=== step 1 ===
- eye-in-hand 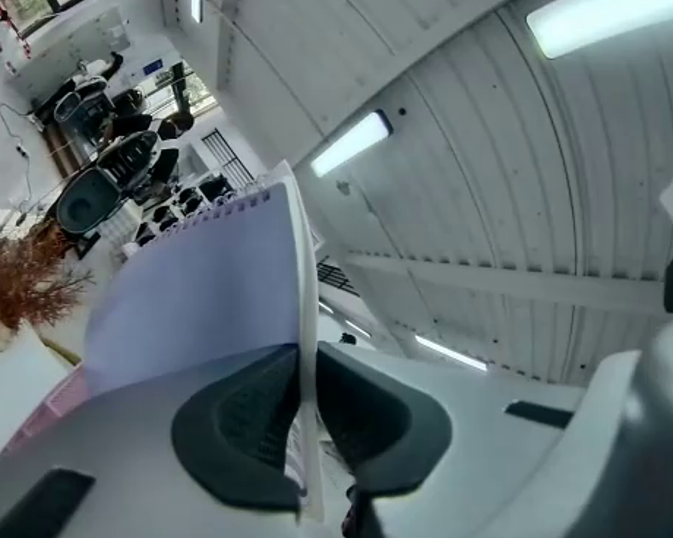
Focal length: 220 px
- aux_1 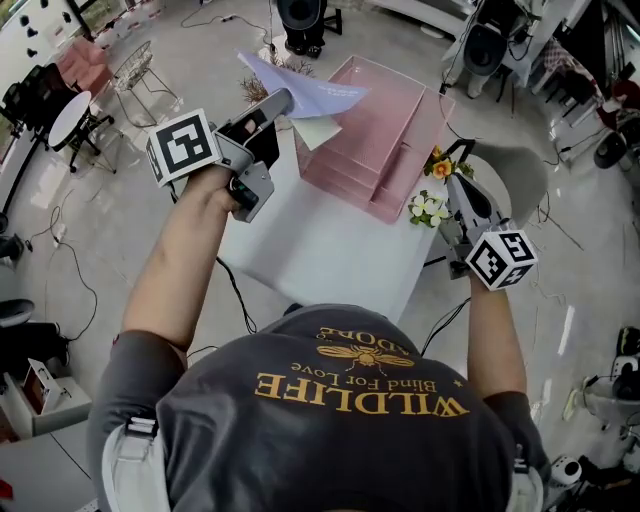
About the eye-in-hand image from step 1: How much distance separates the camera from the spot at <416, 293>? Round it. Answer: 3.4 metres.
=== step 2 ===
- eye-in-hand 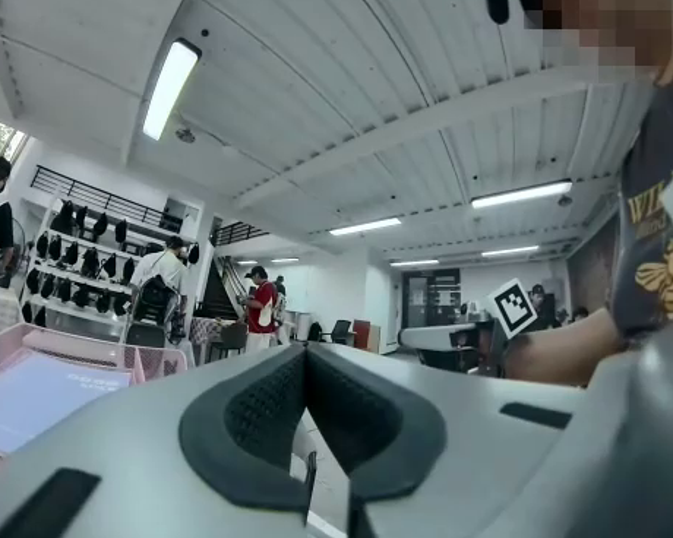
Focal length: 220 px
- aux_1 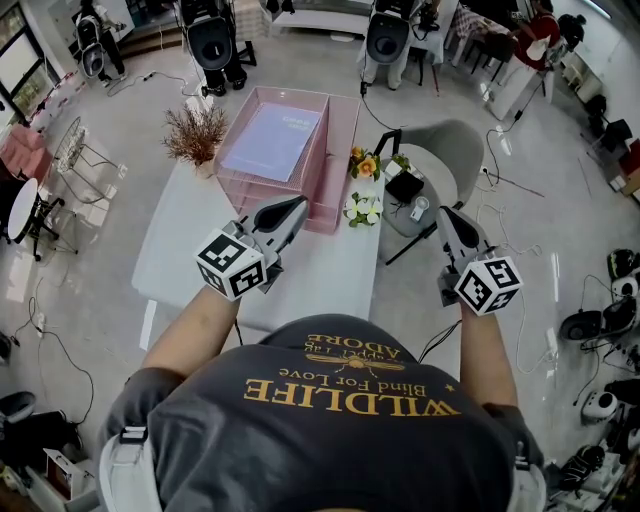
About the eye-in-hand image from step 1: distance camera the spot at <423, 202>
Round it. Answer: 2.0 metres.
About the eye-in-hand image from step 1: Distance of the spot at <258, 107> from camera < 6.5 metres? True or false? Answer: True.
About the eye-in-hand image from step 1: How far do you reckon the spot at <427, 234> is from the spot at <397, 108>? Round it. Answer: 1.3 metres.
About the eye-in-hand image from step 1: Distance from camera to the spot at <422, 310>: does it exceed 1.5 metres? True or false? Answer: True.
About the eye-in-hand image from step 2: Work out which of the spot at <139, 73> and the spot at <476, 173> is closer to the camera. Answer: The spot at <139, 73>.
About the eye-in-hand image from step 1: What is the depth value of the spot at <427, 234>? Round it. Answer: 2.3 metres.
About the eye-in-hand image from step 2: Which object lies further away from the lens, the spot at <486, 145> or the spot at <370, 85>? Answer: The spot at <486, 145>.
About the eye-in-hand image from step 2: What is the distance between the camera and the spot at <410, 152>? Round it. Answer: 2.2 metres.
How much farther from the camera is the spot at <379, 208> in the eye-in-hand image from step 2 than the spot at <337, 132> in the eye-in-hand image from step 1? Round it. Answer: 1.6 metres.
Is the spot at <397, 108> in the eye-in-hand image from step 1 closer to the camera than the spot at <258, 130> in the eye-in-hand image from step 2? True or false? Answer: True.
